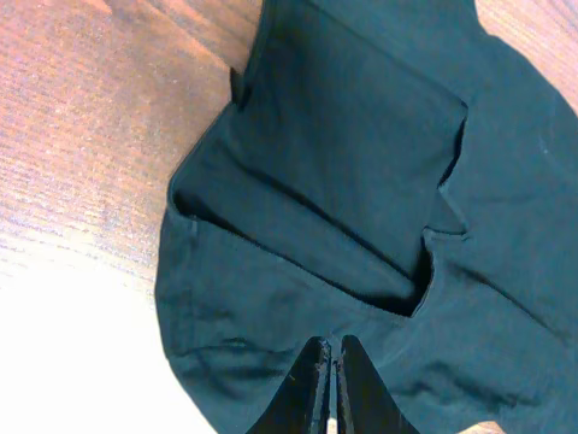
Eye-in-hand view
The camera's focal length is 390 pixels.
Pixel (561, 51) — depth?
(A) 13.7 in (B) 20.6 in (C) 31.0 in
A
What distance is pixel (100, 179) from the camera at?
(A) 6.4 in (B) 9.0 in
B
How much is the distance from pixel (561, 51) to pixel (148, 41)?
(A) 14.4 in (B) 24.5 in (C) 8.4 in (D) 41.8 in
A
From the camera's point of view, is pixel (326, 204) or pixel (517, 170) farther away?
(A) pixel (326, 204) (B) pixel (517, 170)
B
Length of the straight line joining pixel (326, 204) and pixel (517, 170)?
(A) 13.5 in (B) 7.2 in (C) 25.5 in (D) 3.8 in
B
